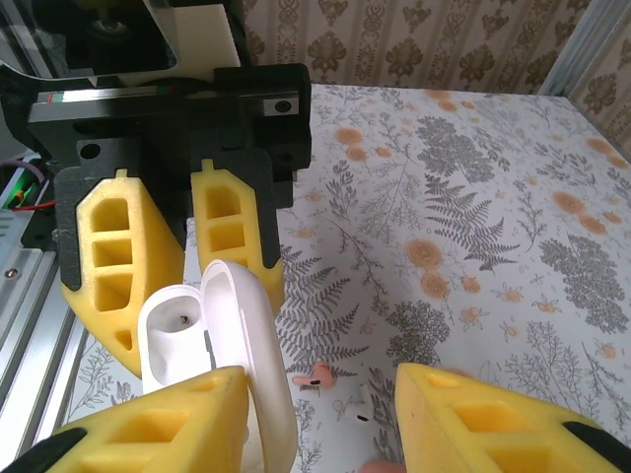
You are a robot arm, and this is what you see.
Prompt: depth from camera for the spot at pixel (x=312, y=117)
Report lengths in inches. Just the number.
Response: 22.3

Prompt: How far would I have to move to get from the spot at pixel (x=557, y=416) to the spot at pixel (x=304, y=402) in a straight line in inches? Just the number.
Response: 10.4

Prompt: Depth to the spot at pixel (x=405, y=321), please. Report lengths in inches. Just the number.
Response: 14.2

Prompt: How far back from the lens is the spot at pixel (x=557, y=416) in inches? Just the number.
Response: 2.5

